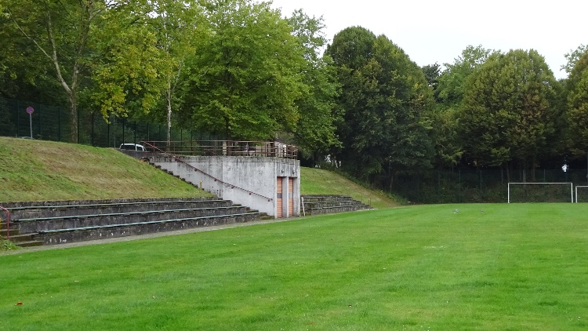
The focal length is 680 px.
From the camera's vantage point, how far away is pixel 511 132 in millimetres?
63307

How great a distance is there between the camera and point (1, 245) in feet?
58.1

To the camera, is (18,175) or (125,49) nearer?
(18,175)

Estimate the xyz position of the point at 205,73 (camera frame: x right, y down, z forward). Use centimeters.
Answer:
(-580, -600, 4415)

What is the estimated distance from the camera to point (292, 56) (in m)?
48.8

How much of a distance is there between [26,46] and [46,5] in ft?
15.0

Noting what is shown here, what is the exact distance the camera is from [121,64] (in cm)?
3403

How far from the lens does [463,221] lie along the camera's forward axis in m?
28.8

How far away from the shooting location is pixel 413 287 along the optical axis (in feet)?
35.2

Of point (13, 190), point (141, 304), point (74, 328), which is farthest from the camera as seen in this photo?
point (13, 190)

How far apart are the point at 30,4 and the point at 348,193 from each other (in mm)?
30086

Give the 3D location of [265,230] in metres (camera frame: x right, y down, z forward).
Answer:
(-1.07, 2.42, 25.39)

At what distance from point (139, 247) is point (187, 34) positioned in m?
21.9

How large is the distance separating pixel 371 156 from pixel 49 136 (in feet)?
108

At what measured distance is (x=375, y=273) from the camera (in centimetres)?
1258

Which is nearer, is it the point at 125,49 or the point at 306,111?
the point at 125,49

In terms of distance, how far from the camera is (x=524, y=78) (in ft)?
213

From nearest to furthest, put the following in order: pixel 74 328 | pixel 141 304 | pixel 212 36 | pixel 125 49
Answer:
pixel 74 328, pixel 141 304, pixel 125 49, pixel 212 36

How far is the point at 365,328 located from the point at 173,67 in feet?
101

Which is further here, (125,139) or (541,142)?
(541,142)

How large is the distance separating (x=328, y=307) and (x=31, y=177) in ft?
62.5

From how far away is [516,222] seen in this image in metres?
28.0

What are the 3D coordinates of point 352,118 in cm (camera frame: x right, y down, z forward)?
(543, -434, 6341)
